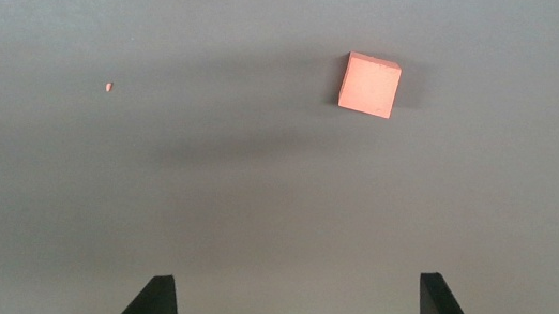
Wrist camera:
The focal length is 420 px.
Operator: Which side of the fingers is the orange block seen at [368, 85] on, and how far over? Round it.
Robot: 0.06 m right
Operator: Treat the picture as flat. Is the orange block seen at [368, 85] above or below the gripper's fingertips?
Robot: above
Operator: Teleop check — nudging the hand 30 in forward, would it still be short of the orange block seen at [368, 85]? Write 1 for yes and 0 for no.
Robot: 0
